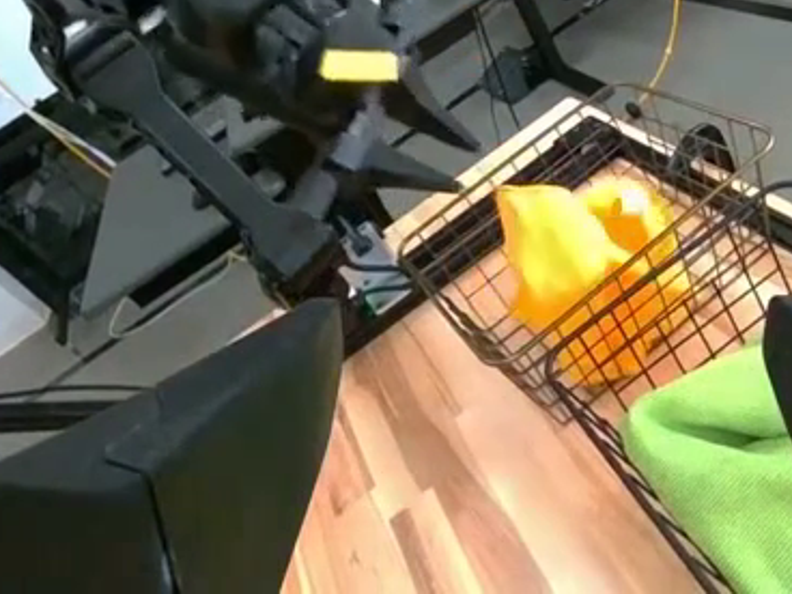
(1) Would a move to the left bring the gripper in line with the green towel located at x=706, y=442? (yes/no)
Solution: no
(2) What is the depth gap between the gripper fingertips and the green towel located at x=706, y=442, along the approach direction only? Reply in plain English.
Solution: Along the gripper's pointing direction, the green towel located at x=706, y=442 lies ahead of the fingertips by 0.210m.
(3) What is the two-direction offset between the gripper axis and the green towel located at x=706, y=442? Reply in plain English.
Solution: The alignment correction needed for the green towel located at x=706, y=442 in the end effector's frame is 0.102m right and 0.192m down.
